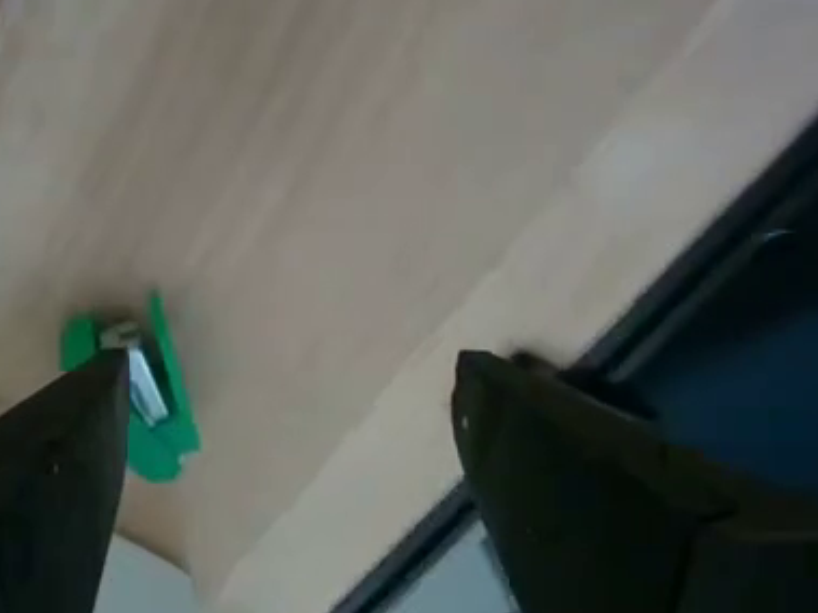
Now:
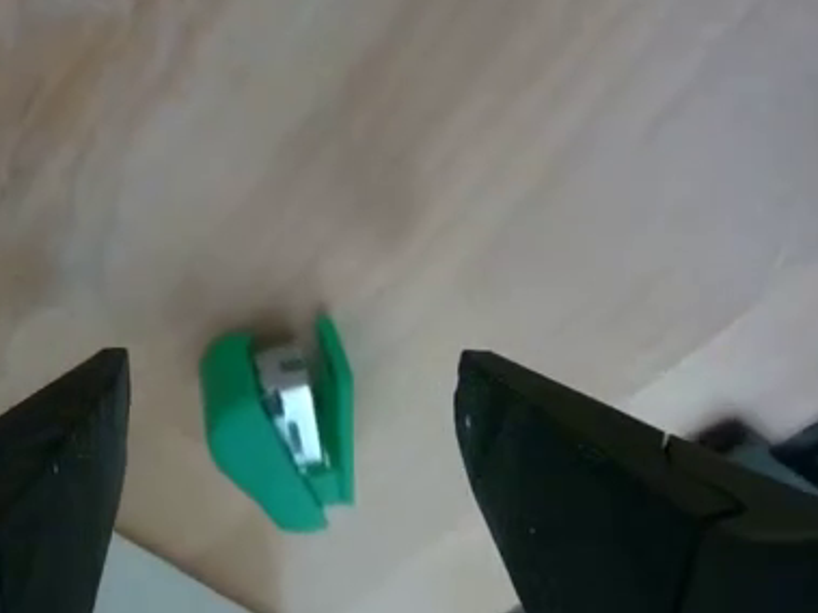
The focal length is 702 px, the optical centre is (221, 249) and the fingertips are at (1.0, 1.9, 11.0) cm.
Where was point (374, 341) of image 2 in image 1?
[198, 309]
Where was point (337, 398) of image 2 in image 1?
[167, 357]
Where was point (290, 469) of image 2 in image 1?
[141, 425]
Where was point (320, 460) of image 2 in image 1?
[166, 415]
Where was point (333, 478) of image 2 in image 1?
[180, 429]
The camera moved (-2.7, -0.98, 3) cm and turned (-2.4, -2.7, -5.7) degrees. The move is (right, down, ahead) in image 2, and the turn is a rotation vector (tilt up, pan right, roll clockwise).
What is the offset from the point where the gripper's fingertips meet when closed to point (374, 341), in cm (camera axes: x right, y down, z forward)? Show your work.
Same point in image 1: (198, 309)
Lens distortion: small
Without the rotation = (198, 309) rotated by (2.4, 2.7, 5.7) degrees = (227, 279)
Disparity in x = 227 - 374 = -147 px
Pixels from centre = 227 - 221 = 6 px
Depth = (focal length * move right - pixels from centre * move ahead) / disparity = (702 * (-2.7) - 6 * 3) / (-147) = (-1895.4 - 18) / (-147) = -1913.4 / (-147) = 13.0 cm
Right of the camera = (x - centre x) * depth / focal length = (374 - 221) * 13.0 / 702 = 2.8 cm
Down from the camera = (y - centre y) * depth / focal length = (341 - 249) * 13.0 / 702 = 1.7 cm
Offset = (right, down, depth) - fingertips = (2.8, 1.7, 13.0) - (1.0, 1.9, 11.0) = (1.8, -0.2, 2.0) cm
Would closing now pinch that exact spot? no
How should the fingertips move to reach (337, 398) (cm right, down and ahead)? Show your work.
Same point in image 1: (167, 357)
Lens distortion: small
Without the rotation = (167, 357) rotated by (2.4, 2.7, 5.7) degrees = (191, 323)
Disparity in x = 191 - 337 = -146 px
Pixels from centre = 191 - 221 = -30 px
Depth = (focal length * move right - pixels from centre * move ahead) / disparity = (702 * (-2.7) - (-30) * 3) / (-146) = (-1895.4 - (-90)) / (-146) = -1805.4 / (-146) = 12.4 cm
Right of the camera = (x - centre x) * depth / focal length = (337 - 221) * 12.4 / 702 = 2.0 cm
Down from the camera = (y - centre y) * depth / focal length = (398 - 249) * 12.4 / 702 = 2.6 cm
Offset = (right, down, depth) - fingertips = (2.0, 2.6, 12.4) - (1.0, 1.9, 11.0) = (1.0, 0.7, 1.4) cm
Would closing now pinch that exact spot? maybe
